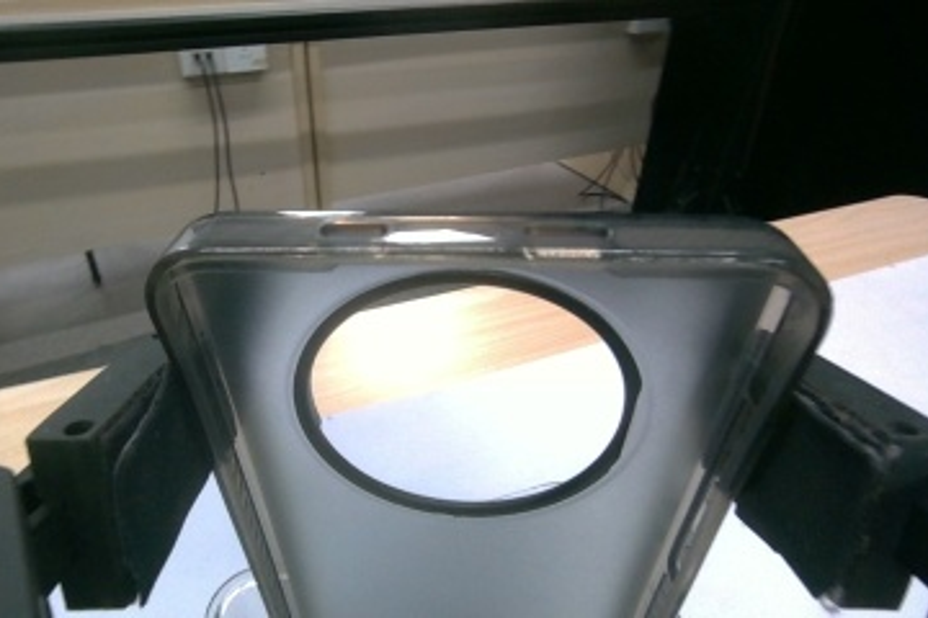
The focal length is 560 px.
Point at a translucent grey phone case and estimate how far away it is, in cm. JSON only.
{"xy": [697, 289], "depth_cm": 6.3}
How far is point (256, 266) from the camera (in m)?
0.06
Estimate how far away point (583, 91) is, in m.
1.60
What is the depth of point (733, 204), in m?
1.42
